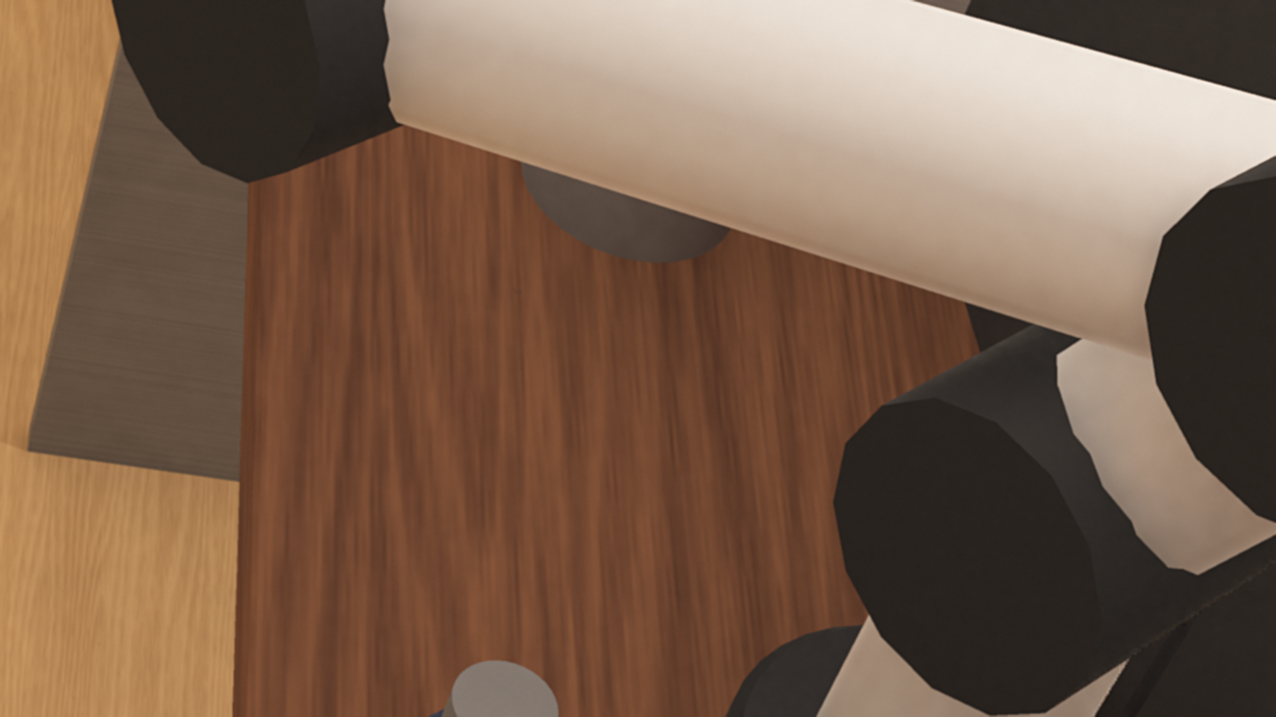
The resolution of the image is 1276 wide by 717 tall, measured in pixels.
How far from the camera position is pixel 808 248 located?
0.93 metres

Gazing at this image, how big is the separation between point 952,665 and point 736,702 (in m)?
0.13

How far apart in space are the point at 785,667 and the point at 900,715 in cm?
8.1

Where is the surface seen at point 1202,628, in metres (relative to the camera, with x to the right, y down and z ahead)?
(0.182, 0.087, 1.100)

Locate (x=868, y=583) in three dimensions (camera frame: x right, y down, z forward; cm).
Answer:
(6.6, 6.4, 97.2)

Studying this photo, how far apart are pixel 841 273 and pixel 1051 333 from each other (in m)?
0.32

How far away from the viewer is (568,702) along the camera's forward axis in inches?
43.03

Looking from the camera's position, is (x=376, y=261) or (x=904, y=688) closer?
(x=904, y=688)

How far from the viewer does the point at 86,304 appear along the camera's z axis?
1.93 meters

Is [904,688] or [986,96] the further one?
[904,688]

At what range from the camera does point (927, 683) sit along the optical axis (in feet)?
3.18

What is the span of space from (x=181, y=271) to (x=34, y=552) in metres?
0.19

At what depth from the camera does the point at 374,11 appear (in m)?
0.96

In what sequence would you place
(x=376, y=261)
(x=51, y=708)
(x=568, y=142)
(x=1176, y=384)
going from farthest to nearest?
(x=51, y=708) > (x=376, y=261) > (x=568, y=142) > (x=1176, y=384)

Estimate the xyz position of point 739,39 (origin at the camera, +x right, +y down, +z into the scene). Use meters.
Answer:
(0.027, -0.086, 0.913)

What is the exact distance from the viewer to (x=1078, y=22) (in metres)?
1.20

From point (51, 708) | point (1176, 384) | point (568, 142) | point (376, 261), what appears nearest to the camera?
point (1176, 384)

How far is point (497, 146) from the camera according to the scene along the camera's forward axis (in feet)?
3.19

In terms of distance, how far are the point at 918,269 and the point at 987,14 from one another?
39.6 centimetres

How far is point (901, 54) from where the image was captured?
89.7 cm

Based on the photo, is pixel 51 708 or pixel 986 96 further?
pixel 51 708

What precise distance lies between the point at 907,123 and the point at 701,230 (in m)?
0.36

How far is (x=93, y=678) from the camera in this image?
1916 millimetres
